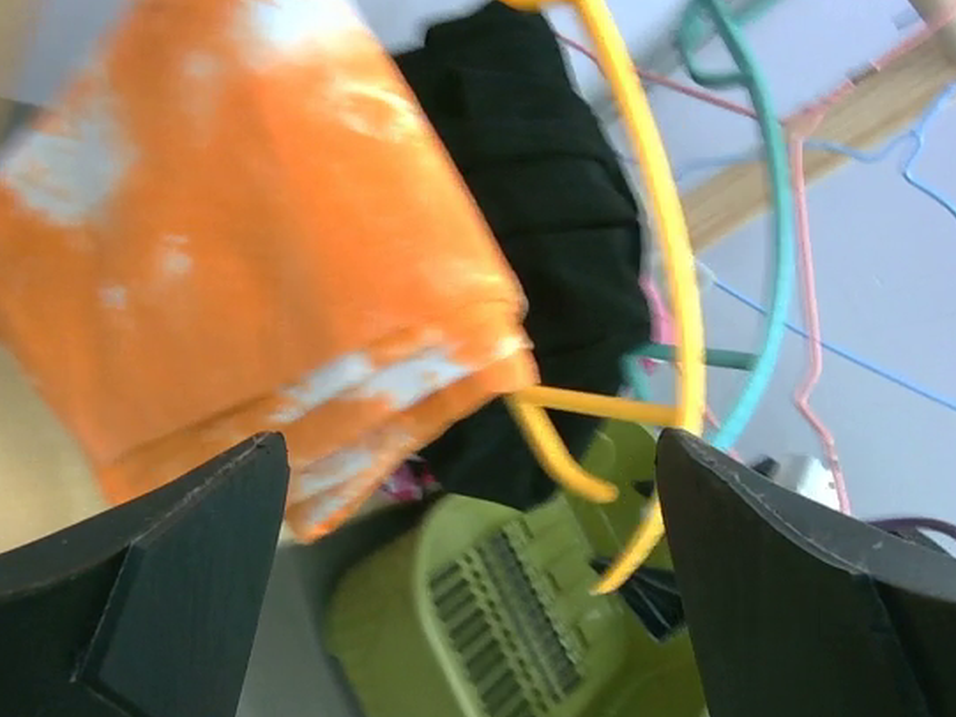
How far apart are the fingertips and the black cloth located at (529, 147), in centimetres? Answer in JSON.
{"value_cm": 21.0}
